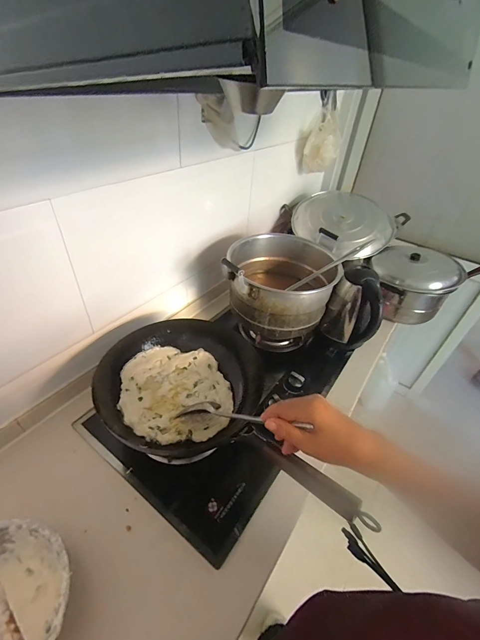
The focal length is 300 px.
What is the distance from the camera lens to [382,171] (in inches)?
50.94

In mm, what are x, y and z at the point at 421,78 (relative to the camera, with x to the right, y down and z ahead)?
(386, -514, 641)

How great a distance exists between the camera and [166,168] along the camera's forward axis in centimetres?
67.4

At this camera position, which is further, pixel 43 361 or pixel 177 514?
pixel 43 361

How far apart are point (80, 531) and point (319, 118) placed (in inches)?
53.97

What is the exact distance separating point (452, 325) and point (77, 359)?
60.74 inches

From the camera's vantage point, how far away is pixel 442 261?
92.8cm

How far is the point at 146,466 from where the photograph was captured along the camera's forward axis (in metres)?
0.59

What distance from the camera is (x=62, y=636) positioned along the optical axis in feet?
1.44

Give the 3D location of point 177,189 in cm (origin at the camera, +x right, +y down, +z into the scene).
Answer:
(-15.8, -33.1, 76.6)

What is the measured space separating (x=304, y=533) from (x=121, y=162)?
1303mm

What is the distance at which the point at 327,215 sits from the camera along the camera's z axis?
115.7cm

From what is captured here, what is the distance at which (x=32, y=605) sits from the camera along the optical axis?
1.430 ft

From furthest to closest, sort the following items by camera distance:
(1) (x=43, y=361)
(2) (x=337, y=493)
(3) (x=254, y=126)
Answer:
(3) (x=254, y=126) → (1) (x=43, y=361) → (2) (x=337, y=493)

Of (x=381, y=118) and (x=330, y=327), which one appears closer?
(x=330, y=327)

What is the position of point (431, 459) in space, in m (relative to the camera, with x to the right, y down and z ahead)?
(1.171, 0.848, 1.838)

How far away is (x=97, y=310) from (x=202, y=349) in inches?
10.10

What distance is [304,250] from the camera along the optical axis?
0.85m

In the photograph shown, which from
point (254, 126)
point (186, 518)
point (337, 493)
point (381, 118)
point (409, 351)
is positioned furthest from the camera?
point (409, 351)

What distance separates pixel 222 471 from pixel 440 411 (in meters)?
1.68

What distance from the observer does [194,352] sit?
2.372 feet

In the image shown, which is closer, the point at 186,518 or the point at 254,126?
the point at 186,518

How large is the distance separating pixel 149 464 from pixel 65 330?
340 mm
